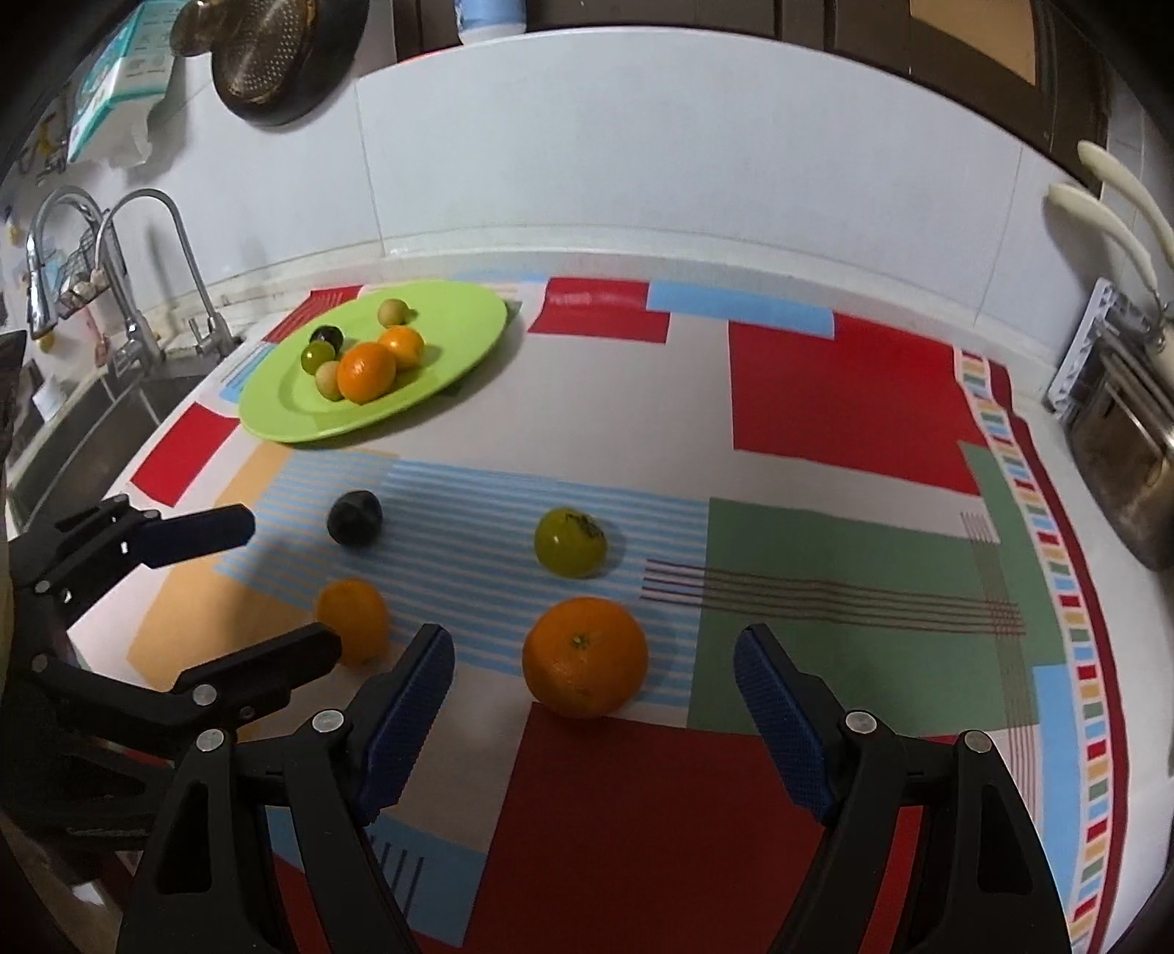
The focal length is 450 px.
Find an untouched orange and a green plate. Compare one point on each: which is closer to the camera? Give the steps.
Untouched orange: pixel (585, 657), depth ≈ 12.8 cm
Green plate: pixel (458, 319), depth ≈ 31.8 cm
Compare the depths: 12.8 < 31.8
Closer: untouched orange
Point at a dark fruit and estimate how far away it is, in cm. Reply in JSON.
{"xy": [356, 514], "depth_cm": 18.0}
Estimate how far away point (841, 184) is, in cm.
24.6
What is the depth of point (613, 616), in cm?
13.8
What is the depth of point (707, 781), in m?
0.128
